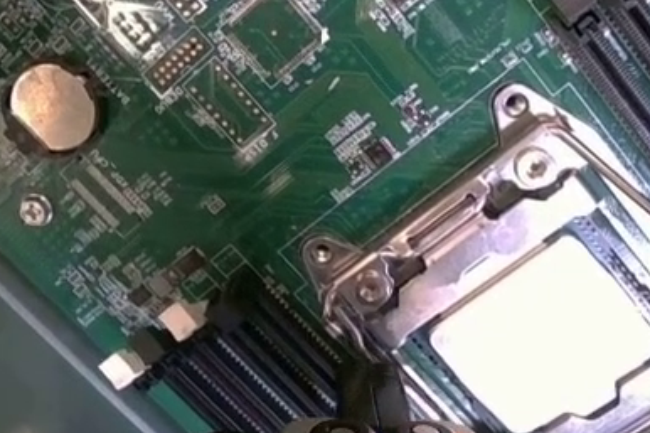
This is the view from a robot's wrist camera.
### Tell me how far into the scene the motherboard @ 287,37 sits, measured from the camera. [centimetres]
14.5

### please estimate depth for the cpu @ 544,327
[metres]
0.153

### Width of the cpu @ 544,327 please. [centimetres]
4.2

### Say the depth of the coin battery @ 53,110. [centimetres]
14.8

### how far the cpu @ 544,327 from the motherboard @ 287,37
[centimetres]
8.8

